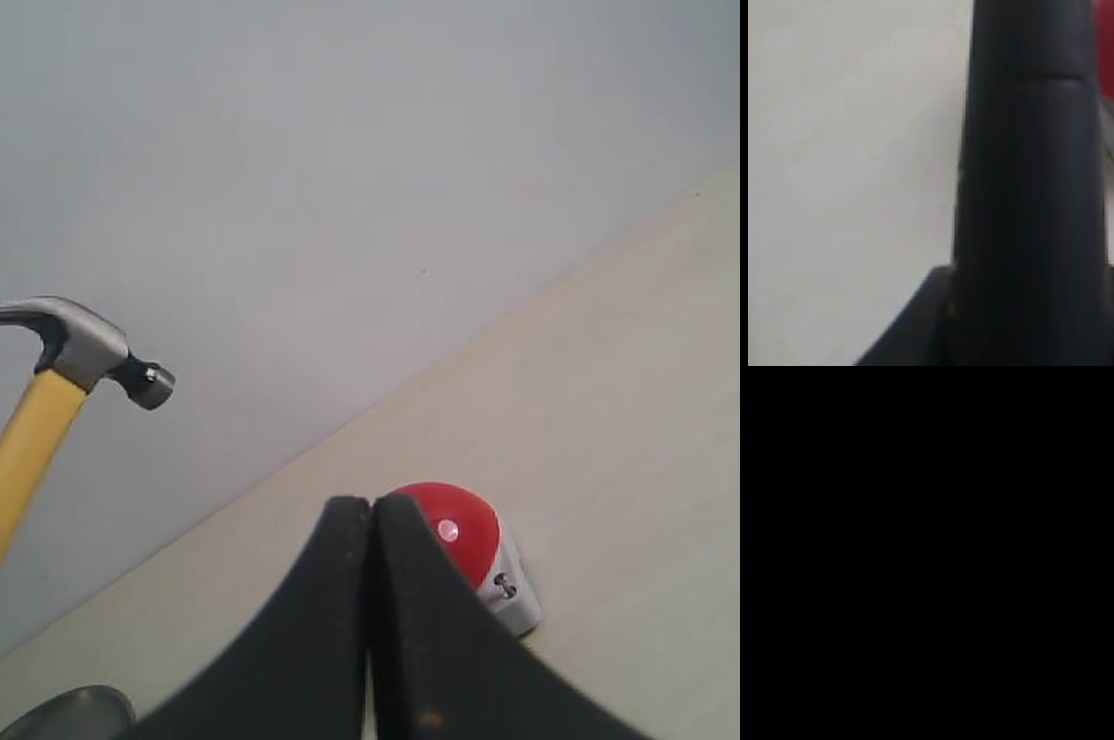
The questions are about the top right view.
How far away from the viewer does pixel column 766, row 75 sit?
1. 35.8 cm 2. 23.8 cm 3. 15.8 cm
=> 1
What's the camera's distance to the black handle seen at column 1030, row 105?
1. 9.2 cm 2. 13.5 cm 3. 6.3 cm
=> 1
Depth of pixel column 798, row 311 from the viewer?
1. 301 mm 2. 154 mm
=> 1
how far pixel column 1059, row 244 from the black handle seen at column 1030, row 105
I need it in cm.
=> 2.0 cm.
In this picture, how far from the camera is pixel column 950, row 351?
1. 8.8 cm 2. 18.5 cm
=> 1
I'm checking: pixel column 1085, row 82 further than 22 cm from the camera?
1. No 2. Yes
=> 1
